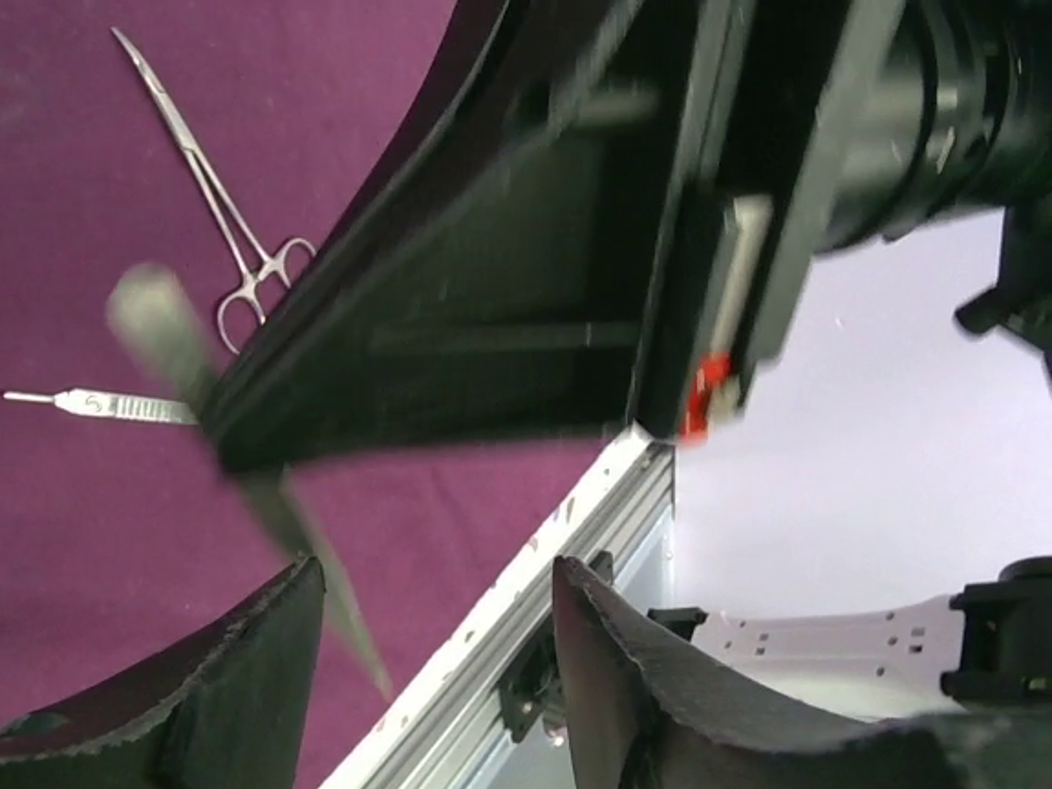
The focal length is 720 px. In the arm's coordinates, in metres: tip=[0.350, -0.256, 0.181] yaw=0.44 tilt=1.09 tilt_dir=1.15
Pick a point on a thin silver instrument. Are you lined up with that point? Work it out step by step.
Thin silver instrument: pixel (77, 401)
Where the gripper would land, going straight down: (42, 455)
Gap right in the picture ~ 0.013 m
Gap up in the picture ~ 0.017 m
Picture right, in the arm's axes = (cos(yaw), sin(yaw)) = (cos(0.44), sin(0.44)) = (0.905, 0.426)
Picture up, in the arm's axes = (-sin(yaw), cos(yaw)) = (-0.426, 0.905)
Move = gap right * picture right + gap up * picture up = 0.013 * (0.905, 0.426) + 0.017 * (-0.426, 0.905) = (0.005, 0.021) m
New position = tip + move = (0.350, -0.256) + (0.005, 0.021) = (0.355, -0.235) m
Distance to move = sqrt(0.005**2 + 0.021**2) = 0.022 m
Lined up (within 0.02 m)? 0.022 >= 0.02, so no
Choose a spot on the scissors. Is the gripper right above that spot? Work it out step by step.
Scissors: pixel (273, 264)
Where the gripper would land, going straight down: (42, 455)
Gap right in the picture ~ 0.104 m
Gap up in the picture ~ 0.065 m
Picture right, in the arm's axes = (cos(yaw), sin(yaw)) = (cos(0.44), sin(0.44)) = (0.905, 0.426)
Picture up, in the arm's axes = (-sin(yaw), cos(yaw)) = (-0.426, 0.905)
Move = gap right * picture right + gap up * picture up = 0.104 * (0.905, 0.426) + 0.065 * (-0.426, 0.905) = (0.066, 0.103) m
New position = tip + move = (0.350, -0.256) + (0.066, 0.103) = (0.416, -0.153) m
Distance to move = sqrt(0.066**2 + 0.103**2) = 0.122 m
Lined up (within 0.02 m)? 0.122 >= 0.02, so no
